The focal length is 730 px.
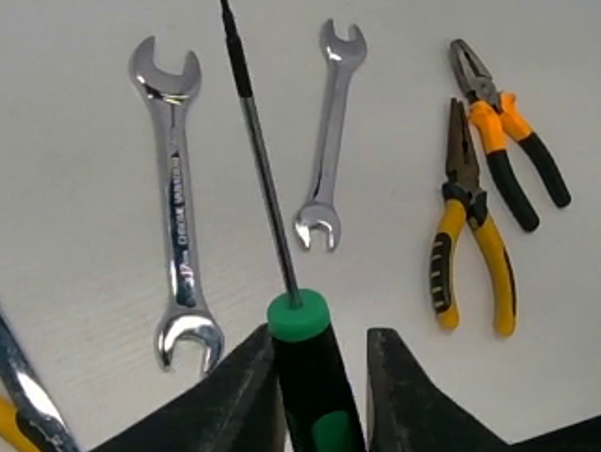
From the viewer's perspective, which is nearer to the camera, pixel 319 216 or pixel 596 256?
pixel 319 216

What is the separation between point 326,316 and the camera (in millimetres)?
130

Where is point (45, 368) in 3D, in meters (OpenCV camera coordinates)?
(-0.114, 0.064, 0.334)

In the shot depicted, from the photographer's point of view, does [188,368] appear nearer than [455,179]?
Yes

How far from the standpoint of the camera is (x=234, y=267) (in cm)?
39.0

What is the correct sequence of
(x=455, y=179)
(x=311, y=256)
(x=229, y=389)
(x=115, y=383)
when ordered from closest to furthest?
(x=229, y=389)
(x=115, y=383)
(x=311, y=256)
(x=455, y=179)

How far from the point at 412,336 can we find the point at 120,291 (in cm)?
17.1

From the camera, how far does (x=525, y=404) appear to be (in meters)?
0.45

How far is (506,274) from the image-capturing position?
458 millimetres

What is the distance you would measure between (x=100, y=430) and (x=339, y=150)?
210mm

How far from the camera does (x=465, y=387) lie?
435mm

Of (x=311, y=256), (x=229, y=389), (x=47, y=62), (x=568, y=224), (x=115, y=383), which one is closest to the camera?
(x=229, y=389)

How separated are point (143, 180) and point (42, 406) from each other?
121 millimetres

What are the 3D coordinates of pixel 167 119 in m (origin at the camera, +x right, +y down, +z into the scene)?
(-0.070, -0.056, 0.396)

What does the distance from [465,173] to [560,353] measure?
138 mm

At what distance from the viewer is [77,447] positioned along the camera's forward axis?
329mm

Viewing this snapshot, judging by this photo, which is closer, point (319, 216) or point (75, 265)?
point (75, 265)

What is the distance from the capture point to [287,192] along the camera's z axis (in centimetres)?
41.9

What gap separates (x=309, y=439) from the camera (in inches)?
5.11

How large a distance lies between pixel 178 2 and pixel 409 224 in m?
0.19

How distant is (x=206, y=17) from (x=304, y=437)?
0.34 m

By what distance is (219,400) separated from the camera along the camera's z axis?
0.10 meters

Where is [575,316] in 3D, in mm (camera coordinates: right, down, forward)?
(192, 63, 495)
